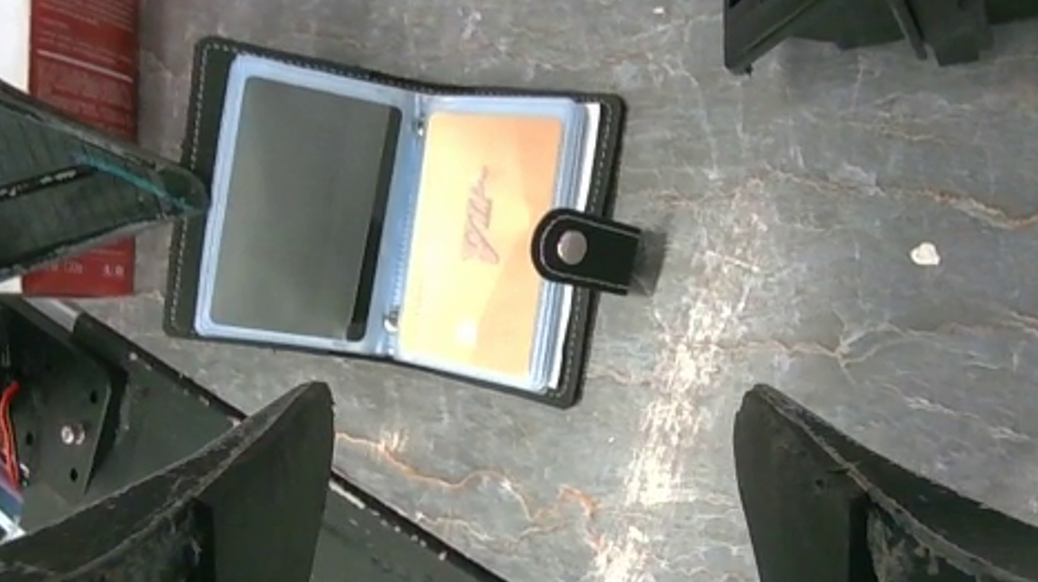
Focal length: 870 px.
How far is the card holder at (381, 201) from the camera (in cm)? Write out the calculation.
Real size ≈ 10.1 cm
Edge pixels: (369, 359), (410, 82)
Size in pixels = sqrt((410 - 369)^2 + (359 - 82)^2) = 280 px
Distance = focal length * real size / size in pixels = 870 * 10.1 / 280 = 31.4 cm
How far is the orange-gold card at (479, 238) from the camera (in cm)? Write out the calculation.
Real size ≈ 8.6 cm
Edge pixels: (462, 364), (496, 116)
Size in pixels = sqrt((496 - 462)^2 + (364 - 116)^2) = 250 px
Distance = focal length * real size / size in pixels = 870 * 8.6 / 250 = 29.9 cm
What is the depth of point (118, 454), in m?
0.408
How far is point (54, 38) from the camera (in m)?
0.366
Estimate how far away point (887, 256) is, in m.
0.243
